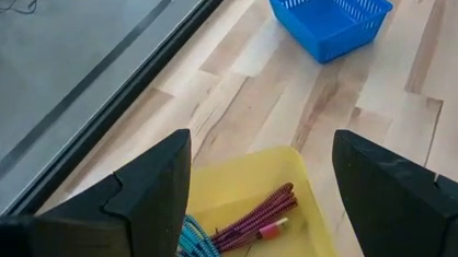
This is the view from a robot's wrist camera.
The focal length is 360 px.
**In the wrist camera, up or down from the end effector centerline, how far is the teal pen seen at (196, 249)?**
19cm down.

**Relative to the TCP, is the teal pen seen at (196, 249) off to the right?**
No.

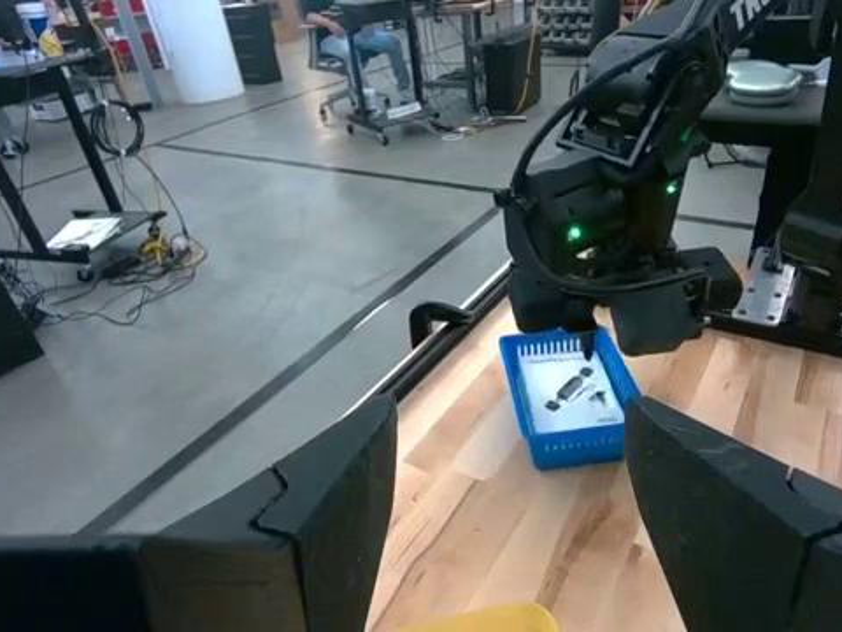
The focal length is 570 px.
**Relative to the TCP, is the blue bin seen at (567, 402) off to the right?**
Yes.

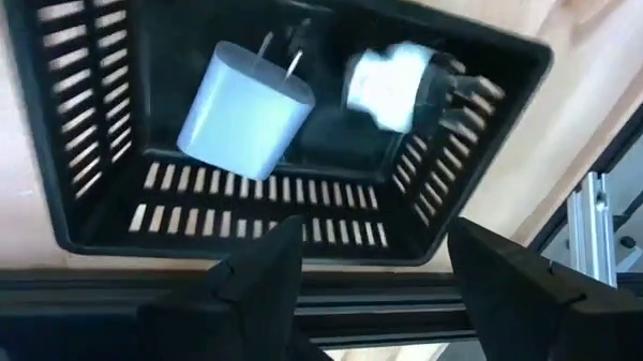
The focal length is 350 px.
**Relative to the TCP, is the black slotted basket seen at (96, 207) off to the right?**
No.

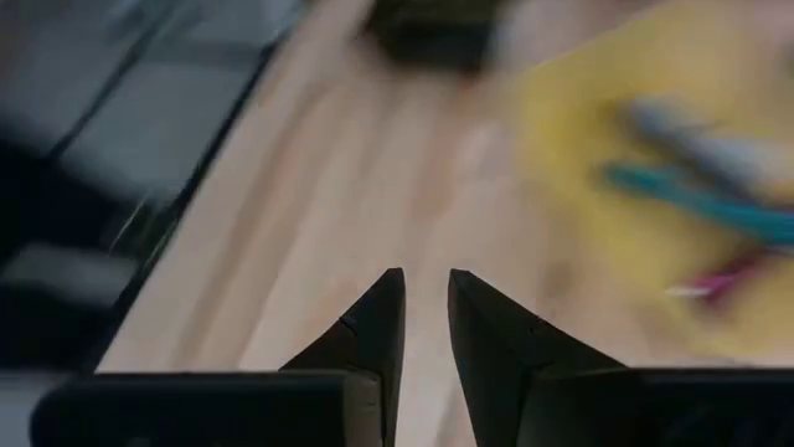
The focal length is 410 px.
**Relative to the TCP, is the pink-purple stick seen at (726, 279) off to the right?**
Yes.

